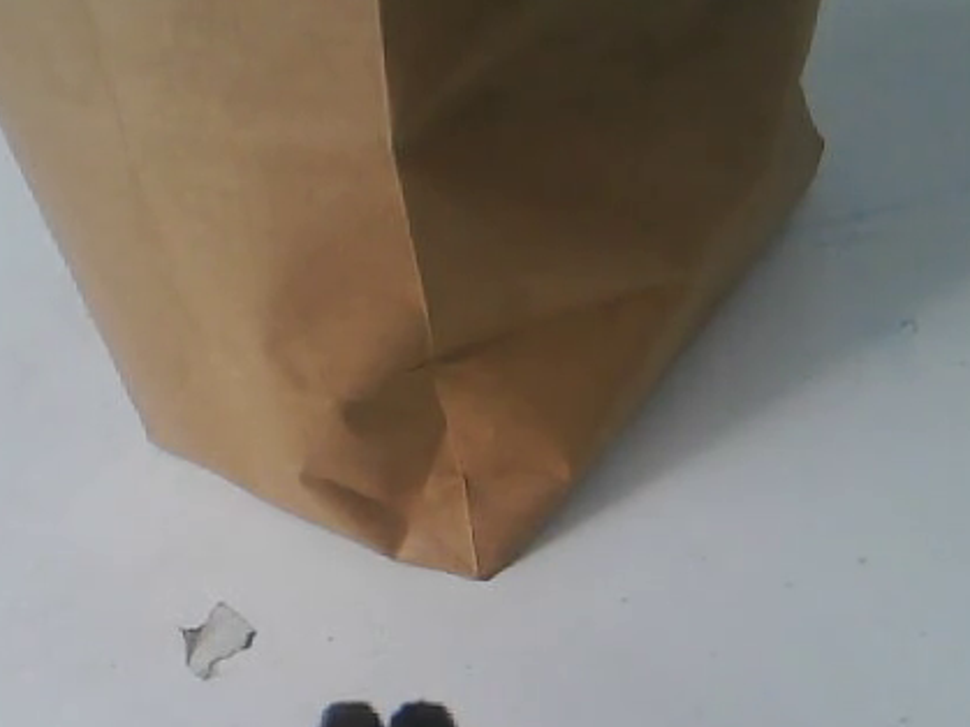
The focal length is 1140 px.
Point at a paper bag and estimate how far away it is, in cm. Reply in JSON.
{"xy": [397, 235], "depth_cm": 22.8}
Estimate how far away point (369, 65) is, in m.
0.199
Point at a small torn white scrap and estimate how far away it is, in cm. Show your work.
Position in the image: (225, 633)
Opposite edges: (187, 661), (241, 618)
Span in the image = √((241 − 187)² + (661 − 618)²) = 69 px
True span ≈ 1.9 cm
Distance from the camera = focal length × true span ÷ span in the image = 1140 × 1.9 ÷ 69 = 31.4 cm
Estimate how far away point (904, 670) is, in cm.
26.3
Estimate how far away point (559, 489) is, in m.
0.317
